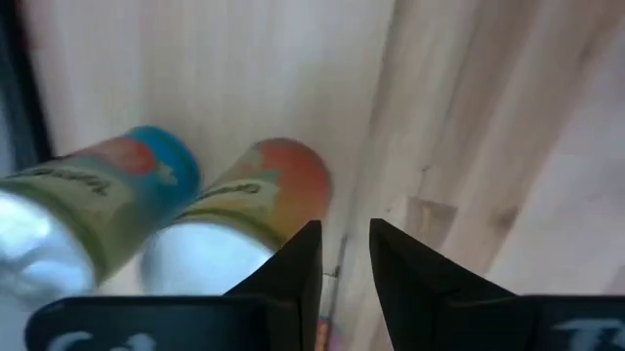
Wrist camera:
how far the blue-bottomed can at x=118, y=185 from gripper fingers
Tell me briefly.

About 0.121 m straight-line.

